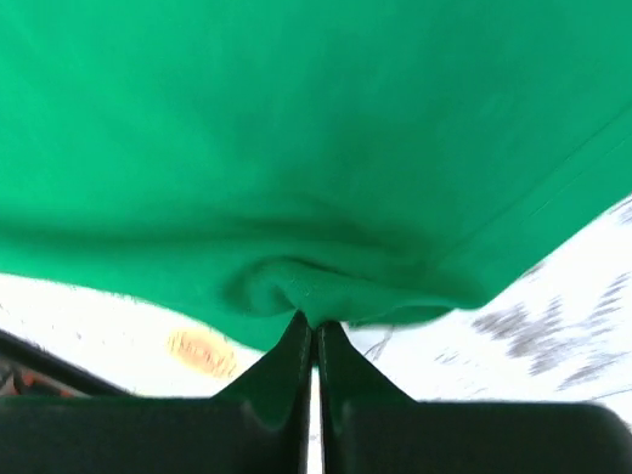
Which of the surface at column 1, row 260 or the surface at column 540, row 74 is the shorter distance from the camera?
surface at column 540, row 74
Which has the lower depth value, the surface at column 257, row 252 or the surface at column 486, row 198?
surface at column 486, row 198
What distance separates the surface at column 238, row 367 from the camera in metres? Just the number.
0.216
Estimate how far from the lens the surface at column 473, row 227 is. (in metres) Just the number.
0.139
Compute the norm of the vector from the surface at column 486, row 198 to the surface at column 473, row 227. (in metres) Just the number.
0.010
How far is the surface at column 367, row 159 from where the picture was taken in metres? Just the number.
0.135
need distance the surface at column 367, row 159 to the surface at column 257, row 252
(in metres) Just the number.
0.050
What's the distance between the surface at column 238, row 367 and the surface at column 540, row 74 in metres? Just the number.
0.168
